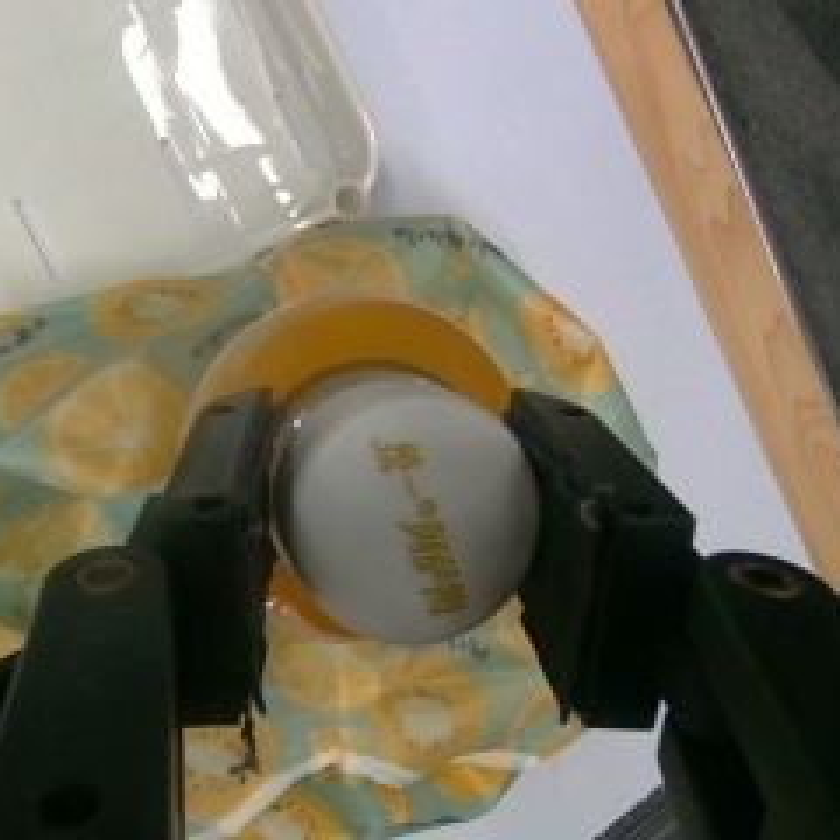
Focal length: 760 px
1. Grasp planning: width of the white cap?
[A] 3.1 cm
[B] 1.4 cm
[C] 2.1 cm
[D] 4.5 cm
A
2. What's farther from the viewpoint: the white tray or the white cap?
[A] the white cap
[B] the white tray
B
